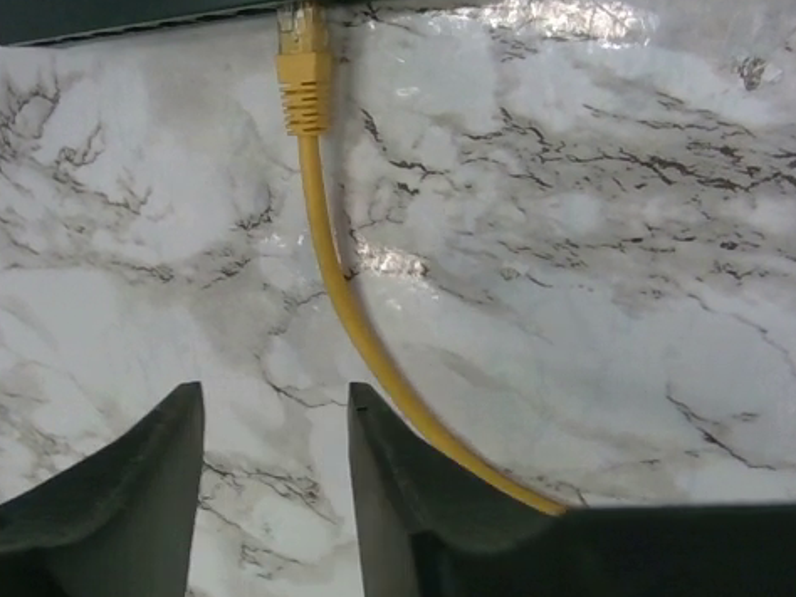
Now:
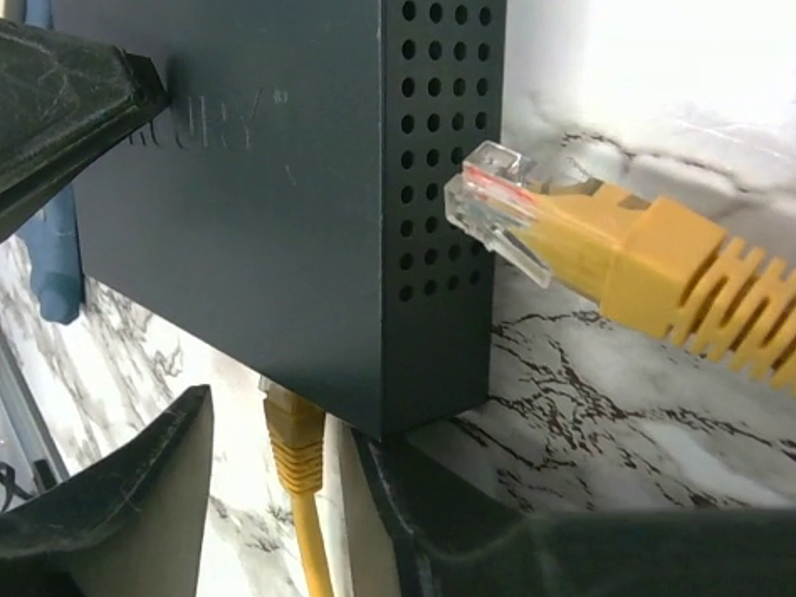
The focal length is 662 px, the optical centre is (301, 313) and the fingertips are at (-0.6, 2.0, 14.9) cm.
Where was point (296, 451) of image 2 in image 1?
[317, 84]
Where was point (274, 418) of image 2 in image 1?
[289, 63]
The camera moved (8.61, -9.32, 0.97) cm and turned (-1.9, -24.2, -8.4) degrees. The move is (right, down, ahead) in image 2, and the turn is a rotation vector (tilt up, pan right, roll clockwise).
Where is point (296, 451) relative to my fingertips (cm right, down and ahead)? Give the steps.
In image 1: (317, 84)
Lens distortion: small
Corrected for the turn = (317, 84) rotated by (1.9, 24.2, 8.4) degrees = (661, 57)
Parallax in y = 57 - 451 = -394 px
Pixels from centre = 57 - 313 = -256 px
Depth = (focal length * move down - pixels from centre * move ahead) / parallax = (662 * (-9.32) - (-256) * 0.97) / (-394) = (-6169.84 - (-248.32)) / (-394) = -5921.52 / (-394) = 15.0 cm
Right of the camera = (x - centre x) * depth / focal length = (296 - 301) * 15.0 / 662 = -0.1 cm
Down from the camera = (y - centre y) * depth / focal length = (451 - 313) * 15.0 / 662 = 3.1 cm
Offset = (right, down, depth) - fingertips = (-0.1, 3.1, 15.0) - (-0.6, 2.0, 14.9) = (0.5, 1.1, 0.1) cm
Between the fingers? yes
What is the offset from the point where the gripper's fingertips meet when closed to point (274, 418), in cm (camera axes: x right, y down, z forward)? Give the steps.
In image 1: (289, 63)
Lens distortion: small
Corrected for the turn = (289, 63) rotated by (1.9, 24.2, 8.4) degrees = (630, 34)
Parallax in y = 34 - 418 = -384 px
Pixels from centre = 34 - 313 = -279 px
Depth = (focal length * move down - pixels from centre * move ahead) / parallax = (662 * (-9.32) - (-279) * 0.97) / (-384) = (-6169.84 - (-270.63)) / (-384) = -5899.21 / (-384) = 15.4 cm
Right of the camera = (x - centre x) * depth / focal length = (274 - 301) * 15.4 / 662 = -0.6 cm
Down from the camera = (y - centre y) * depth / focal length = (418 - 313) * 15.4 / 662 = 2.4 cm
Offset = (right, down, depth) - fingertips = (-0.6, 2.4, 15.4) - (-0.6, 2.0, 14.9) = (0.0, 0.4, 0.5) cm
Between the fingers? yes
